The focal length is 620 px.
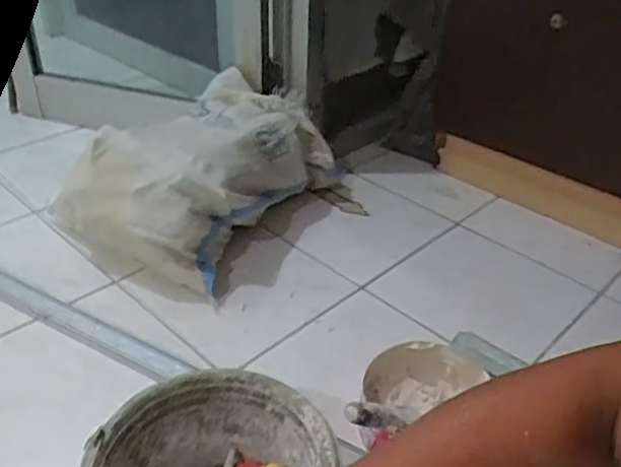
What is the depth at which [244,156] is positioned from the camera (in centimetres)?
104.2

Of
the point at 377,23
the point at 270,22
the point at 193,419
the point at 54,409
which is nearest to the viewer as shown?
the point at 193,419

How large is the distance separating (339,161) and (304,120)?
0.12 m

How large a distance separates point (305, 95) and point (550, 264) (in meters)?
0.55

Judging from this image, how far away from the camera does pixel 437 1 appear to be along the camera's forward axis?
1.26 meters

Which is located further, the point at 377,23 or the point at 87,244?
the point at 377,23

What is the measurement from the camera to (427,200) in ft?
4.08

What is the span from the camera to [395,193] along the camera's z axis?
48.96 inches

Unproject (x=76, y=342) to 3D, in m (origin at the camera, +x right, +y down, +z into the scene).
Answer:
(-0.337, 0.157, 0.892)

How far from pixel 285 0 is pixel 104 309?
62.8 cm

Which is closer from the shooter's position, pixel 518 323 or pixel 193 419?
pixel 193 419

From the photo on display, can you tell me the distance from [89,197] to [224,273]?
0.25m

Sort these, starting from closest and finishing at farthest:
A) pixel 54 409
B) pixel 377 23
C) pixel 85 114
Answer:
pixel 54 409, pixel 377 23, pixel 85 114

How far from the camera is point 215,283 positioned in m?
1.00

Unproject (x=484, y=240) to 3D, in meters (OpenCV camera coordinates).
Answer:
(0.324, 0.012, 1.151)

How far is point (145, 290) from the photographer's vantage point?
3.262ft

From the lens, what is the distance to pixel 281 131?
1.13m

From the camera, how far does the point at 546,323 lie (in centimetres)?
102.6

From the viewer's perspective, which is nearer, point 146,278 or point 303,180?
point 146,278

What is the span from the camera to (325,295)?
1.01 metres

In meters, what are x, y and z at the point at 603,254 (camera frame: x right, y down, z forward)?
(0.541, 0.038, 1.143)

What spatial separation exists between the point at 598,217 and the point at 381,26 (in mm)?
575

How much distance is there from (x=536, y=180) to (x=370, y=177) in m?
0.32
